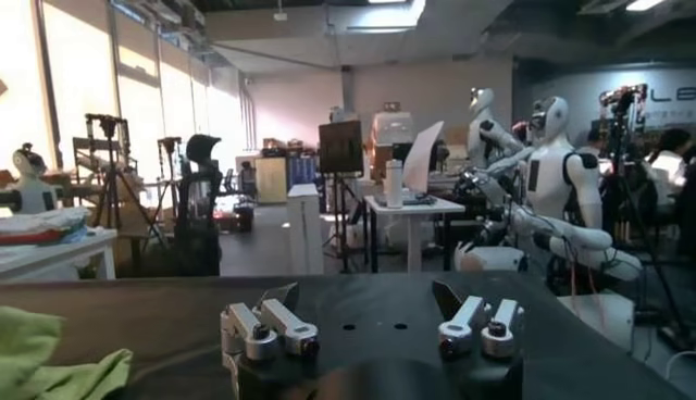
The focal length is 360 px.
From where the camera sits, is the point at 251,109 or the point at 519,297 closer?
the point at 519,297

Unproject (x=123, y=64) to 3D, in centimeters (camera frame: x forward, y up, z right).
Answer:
(560.6, 223.5, -358.3)

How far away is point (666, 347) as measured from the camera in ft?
5.905

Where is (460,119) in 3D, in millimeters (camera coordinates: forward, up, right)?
(8247, 2008, 2550)

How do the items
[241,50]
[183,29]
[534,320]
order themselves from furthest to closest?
[241,50], [183,29], [534,320]

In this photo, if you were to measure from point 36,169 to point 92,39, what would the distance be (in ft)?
11.717

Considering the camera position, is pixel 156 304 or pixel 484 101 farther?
pixel 484 101

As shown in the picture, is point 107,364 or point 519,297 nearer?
point 107,364

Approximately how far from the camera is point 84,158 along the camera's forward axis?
4.640 m

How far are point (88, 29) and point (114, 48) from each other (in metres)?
0.441

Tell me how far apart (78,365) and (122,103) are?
6353mm

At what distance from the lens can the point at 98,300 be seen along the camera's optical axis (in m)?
0.591

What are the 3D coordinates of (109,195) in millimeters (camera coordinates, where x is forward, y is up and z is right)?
(2797, 86, -1896)

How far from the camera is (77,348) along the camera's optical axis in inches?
17.43

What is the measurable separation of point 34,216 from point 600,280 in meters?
2.385

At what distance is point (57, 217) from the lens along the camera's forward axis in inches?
42.57

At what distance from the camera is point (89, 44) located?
4.995 metres

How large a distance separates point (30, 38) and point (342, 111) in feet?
12.297

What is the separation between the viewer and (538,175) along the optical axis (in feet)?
5.850

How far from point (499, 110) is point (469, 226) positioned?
18.210 feet

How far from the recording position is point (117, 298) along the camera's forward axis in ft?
1.966

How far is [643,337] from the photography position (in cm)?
190.3

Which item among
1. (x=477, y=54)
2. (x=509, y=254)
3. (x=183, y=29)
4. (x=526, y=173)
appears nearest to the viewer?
(x=526, y=173)
